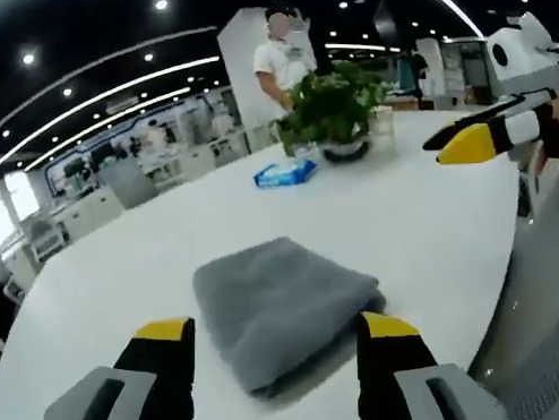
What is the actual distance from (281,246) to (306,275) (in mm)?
70

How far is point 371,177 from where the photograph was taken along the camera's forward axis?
0.575 m

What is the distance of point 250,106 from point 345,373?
427.5cm

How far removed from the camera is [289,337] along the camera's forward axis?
19.6 cm

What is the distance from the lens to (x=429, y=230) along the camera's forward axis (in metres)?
0.326

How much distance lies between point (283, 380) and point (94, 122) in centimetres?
631.4

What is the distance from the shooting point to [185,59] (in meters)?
4.373

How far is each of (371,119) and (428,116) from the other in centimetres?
91.5

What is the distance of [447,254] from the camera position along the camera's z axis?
0.881 feet

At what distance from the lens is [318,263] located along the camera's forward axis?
0.282 meters

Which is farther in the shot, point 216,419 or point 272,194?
point 272,194

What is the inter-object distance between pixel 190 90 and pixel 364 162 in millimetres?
5774

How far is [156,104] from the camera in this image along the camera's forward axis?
483.4 cm

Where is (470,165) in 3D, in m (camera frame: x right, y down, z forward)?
(0.504, -0.120, 0.478)

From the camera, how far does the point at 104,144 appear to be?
4411mm

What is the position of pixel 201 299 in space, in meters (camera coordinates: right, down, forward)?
(-0.092, 0.106, 0.262)

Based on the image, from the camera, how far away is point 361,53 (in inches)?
195.94

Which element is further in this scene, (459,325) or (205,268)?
(205,268)

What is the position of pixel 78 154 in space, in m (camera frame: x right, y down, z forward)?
(-4.726, -1.367, 4.093)

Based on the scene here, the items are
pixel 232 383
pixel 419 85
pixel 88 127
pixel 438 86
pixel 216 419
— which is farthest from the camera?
pixel 88 127

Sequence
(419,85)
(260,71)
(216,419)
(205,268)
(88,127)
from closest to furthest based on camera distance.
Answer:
1. (216,419)
2. (205,268)
3. (260,71)
4. (419,85)
5. (88,127)

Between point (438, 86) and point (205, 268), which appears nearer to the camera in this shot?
point (205, 268)

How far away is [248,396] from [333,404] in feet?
0.267
